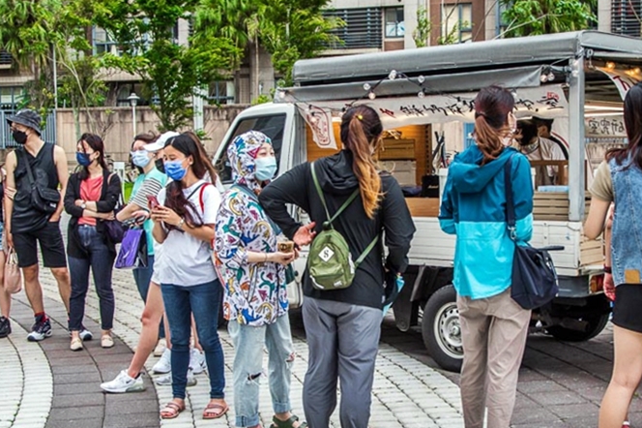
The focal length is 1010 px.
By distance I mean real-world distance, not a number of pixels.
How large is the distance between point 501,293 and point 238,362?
1.67 m

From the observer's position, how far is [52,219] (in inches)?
360

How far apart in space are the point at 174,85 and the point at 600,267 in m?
28.4

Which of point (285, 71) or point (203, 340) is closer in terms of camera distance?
point (203, 340)

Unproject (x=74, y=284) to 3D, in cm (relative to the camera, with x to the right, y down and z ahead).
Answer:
(-212, 60, 885)

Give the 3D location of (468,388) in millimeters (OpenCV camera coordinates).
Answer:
(798, 945, 5469)

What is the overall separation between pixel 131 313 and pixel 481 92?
6.69 m

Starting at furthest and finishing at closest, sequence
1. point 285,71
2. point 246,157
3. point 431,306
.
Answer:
1. point 285,71
2. point 431,306
3. point 246,157

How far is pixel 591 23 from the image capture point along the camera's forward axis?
3809cm

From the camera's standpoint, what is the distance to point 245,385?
5.90 metres

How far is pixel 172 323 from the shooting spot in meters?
6.55

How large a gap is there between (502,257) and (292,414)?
1.98 m

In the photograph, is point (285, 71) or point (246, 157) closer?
point (246, 157)

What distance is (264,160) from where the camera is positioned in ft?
19.2

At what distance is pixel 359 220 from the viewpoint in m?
5.31

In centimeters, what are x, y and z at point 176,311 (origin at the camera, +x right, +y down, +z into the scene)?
(-92, 62, 653)

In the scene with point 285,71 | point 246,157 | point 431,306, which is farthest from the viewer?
point 285,71

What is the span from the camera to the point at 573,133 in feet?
24.4

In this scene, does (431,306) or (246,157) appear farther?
(431,306)

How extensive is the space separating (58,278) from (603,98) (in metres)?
5.41

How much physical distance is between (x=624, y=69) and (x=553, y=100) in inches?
31.3

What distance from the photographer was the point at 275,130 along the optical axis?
31.5 ft

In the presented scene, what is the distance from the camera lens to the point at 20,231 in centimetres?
911
